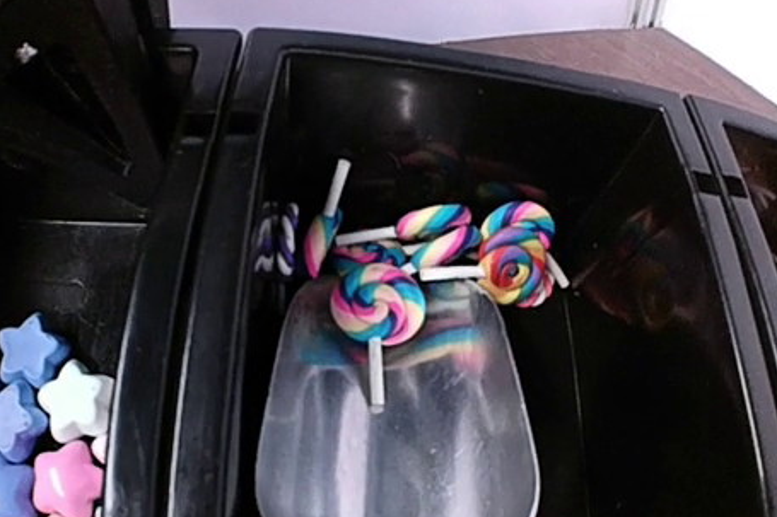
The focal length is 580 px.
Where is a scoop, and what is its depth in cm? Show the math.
Pixel: (402, 505)
Edge pixels: (257, 499), (536, 506)
Size in the image = √((536 − 257)² + (506 − 499)²) = 279 px
Actual size ≈ 5.5 cm
Depth = focal length × actual size / size in the image = 580 × 5.5 / 279 = 11.4 cm
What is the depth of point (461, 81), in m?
0.134
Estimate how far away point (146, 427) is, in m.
0.084
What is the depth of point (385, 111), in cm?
14.2
